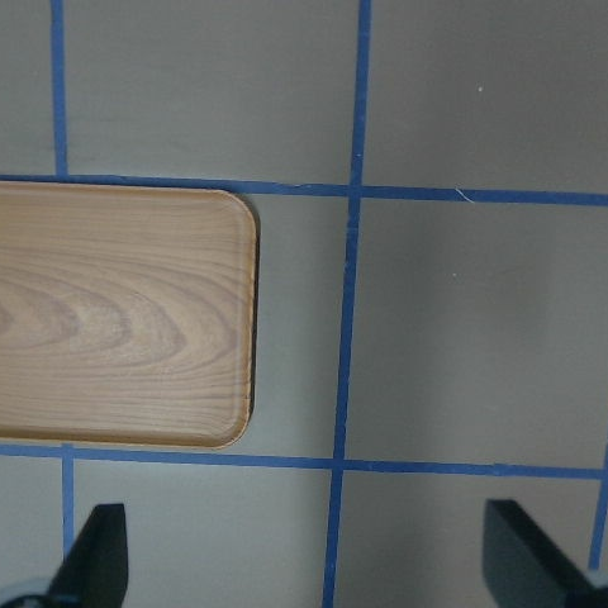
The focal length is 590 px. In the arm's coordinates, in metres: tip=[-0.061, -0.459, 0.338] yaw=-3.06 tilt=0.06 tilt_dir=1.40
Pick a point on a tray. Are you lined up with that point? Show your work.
Tray: at (84, 313)
Spot straight below the gripper: (275, 308)
Gap right in the picture: about -0.165 m
Gap up in the picture: about -0.004 m
Picture right, in the arm's axes = (cos(yaw), sin(yaw)) = (cos(-3.06), sin(-3.06)) = (-0.997, -0.082)
Picture up, in the arm's axes = (-sin(yaw), cos(yaw)) = (0.082, -0.997)
Move = gap right * picture right + gap up * picture up = -0.165 * (-0.997, -0.082) + (-0.004) * (0.082, -0.997) = (0.164, 0.018) m
Target = tip + move = (-0.061, -0.459) + (0.164, 0.018) = (0.103, -0.441) m
Distance to move = sqrt(0.164^2 + 0.018^2) = 0.165 m
Lined up (within 0.02 m)? 0.165 >= 0.02, so no
